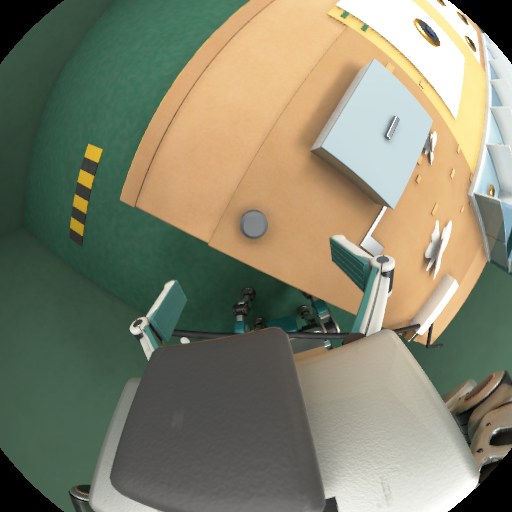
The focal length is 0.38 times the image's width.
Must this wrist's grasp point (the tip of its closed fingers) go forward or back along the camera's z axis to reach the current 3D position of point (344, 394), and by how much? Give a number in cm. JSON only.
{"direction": "back", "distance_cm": 13.9}

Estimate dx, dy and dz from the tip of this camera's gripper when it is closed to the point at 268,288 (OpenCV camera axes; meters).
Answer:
(0.081, 0.193, 1.038)

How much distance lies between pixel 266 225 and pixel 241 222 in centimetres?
3.8

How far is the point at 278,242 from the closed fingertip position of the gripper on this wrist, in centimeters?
16.3

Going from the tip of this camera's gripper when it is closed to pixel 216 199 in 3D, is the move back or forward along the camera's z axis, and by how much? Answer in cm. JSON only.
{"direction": "forward", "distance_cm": 12.5}

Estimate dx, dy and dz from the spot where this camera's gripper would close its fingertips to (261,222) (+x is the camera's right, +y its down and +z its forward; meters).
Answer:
(0.010, -0.063, 0.114)

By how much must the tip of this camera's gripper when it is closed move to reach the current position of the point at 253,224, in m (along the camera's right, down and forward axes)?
(-0.002, -0.060, 0.115)

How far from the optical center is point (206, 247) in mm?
1085

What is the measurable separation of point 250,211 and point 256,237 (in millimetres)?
41

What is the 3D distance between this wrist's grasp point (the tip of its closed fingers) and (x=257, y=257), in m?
0.16

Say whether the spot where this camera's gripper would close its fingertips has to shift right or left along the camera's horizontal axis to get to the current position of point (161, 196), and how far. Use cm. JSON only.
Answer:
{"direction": "left", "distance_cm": 15.8}

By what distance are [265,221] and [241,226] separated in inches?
1.47

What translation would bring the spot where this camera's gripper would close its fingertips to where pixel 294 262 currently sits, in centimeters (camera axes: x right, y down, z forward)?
(7.1, -0.1, 16.9)

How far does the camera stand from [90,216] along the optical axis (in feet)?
3.12

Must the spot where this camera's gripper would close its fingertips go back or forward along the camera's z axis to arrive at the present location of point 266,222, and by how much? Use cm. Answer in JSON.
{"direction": "forward", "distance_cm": 11.9}

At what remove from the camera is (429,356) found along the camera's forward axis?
1.14 meters

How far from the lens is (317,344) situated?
2.211 feet

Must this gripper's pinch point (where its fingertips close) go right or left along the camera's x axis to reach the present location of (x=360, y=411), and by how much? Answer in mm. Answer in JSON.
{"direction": "right", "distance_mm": 25}

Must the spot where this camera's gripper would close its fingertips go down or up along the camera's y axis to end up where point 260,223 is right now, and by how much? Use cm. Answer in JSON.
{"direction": "up", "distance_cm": 6.2}

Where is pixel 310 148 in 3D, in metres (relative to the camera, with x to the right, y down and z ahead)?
(0.087, -0.171, 0.266)
